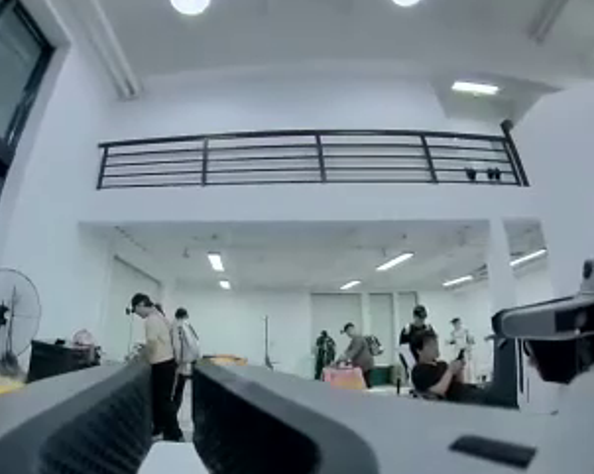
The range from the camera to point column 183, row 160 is 3.69 m.
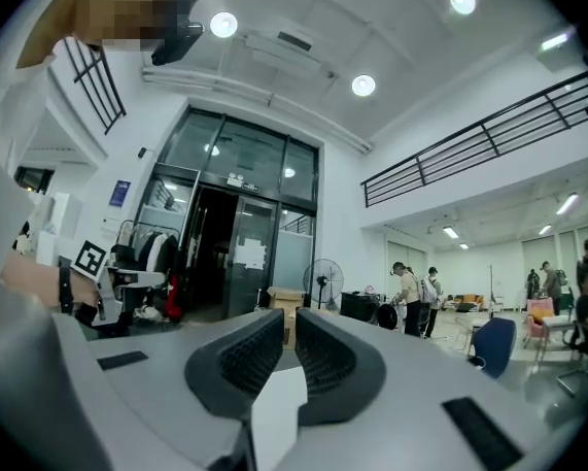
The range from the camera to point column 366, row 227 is 3.68 m.
